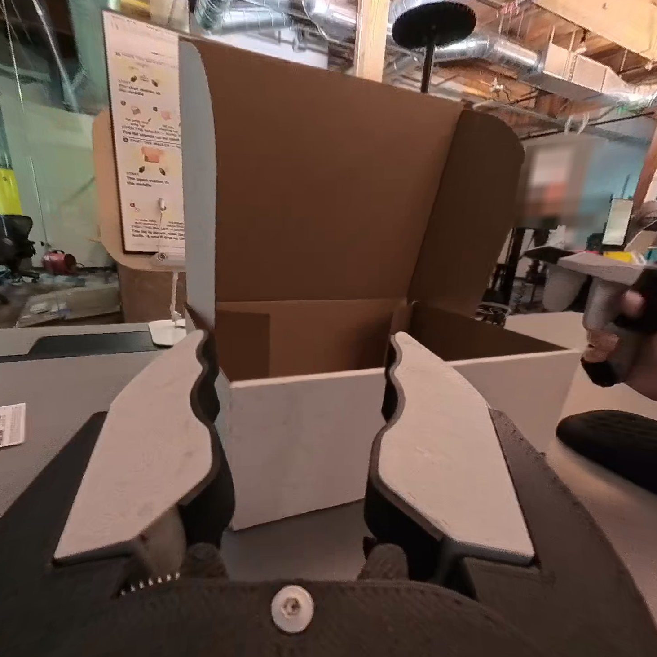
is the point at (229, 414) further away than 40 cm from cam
No
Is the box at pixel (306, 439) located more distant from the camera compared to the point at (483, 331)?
No
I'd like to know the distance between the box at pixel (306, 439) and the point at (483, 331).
27.5 cm
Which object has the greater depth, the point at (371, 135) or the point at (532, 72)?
The point at (532, 72)
